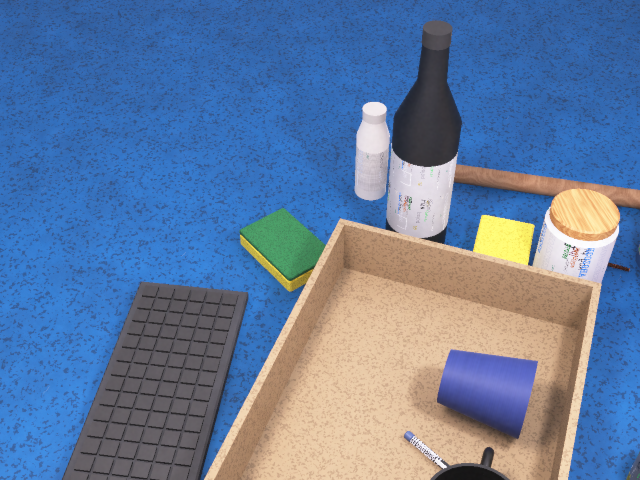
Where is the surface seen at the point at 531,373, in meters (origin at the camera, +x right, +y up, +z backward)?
(0.205, -0.129, -0.801)

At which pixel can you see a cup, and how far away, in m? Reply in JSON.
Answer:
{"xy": [488, 388], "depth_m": 0.802}

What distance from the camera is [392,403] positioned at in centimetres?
87.1

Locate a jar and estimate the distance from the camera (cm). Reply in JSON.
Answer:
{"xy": [578, 235], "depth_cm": 89.0}

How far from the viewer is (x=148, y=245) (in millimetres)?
1046

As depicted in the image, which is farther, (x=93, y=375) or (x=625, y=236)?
(x=625, y=236)

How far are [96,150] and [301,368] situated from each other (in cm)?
49.1

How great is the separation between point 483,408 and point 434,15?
0.863 metres

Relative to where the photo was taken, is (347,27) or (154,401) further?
(347,27)

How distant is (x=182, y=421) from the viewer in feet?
2.752

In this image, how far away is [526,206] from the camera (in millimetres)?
1098

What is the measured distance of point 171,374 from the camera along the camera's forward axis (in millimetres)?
881

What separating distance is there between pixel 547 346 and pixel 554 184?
0.262 m

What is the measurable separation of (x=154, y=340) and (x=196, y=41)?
25.96 inches

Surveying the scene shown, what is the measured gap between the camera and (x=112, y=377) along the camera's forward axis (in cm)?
87.8

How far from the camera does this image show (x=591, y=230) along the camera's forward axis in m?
0.885

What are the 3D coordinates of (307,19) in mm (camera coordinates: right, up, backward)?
(-22, 387, -1451)

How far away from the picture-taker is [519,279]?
36.34 inches
